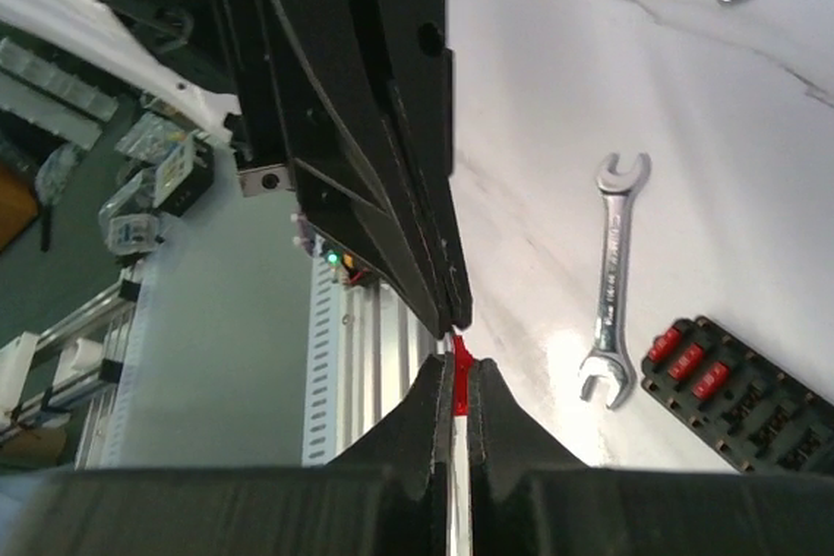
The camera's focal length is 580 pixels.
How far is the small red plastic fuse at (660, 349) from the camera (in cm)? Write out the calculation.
Actual size: about 2.1 cm
Opposite edges: (650, 360), (678, 331)
Size in the image = sqrt((678 - 650)^2 + (360 - 331)^2) = 40 px
Depth = focal length * actual size / size in the image = 580 * 2.1 / 40 = 30.4 cm
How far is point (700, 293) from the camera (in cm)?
32.9
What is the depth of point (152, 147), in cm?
89.2
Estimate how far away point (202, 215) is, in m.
0.797
